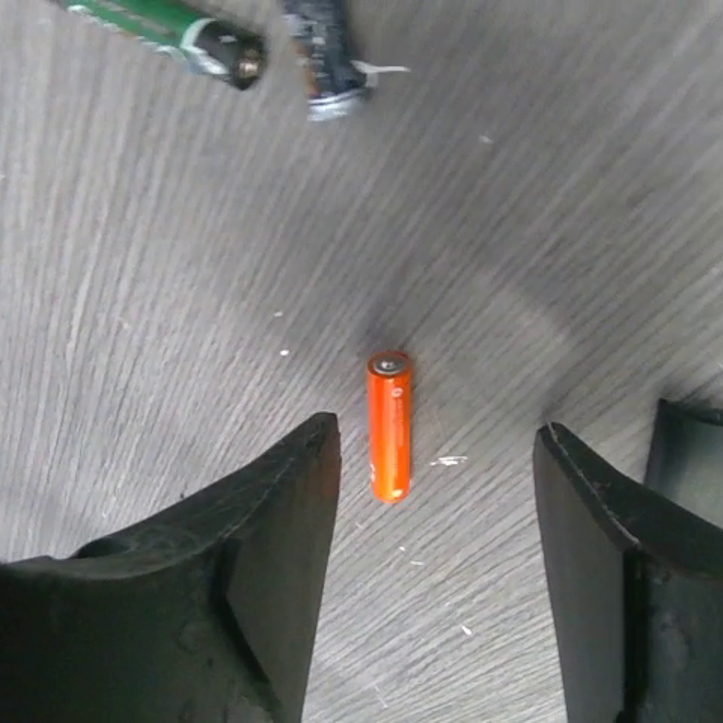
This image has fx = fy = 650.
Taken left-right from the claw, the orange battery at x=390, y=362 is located 1 centimeter to the left.
